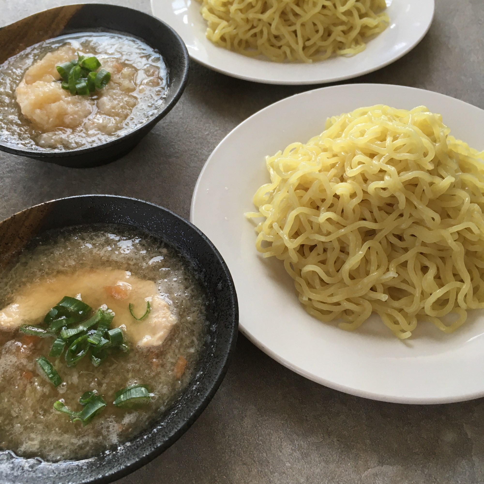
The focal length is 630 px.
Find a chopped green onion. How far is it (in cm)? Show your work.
Position in the image: (82, 75)
Edge pixels: (59, 73), (110, 76)
Span in pixels = √((110 - 59)² + (76 - 73)²) = 51 px
True span ≈ 3.7 cm
Distance = focal length × true span / span in pixels = 630 × 3.7 / 51 = 45.7 cm
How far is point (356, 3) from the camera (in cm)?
53.5
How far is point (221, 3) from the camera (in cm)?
54.2
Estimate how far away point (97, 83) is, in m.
0.450
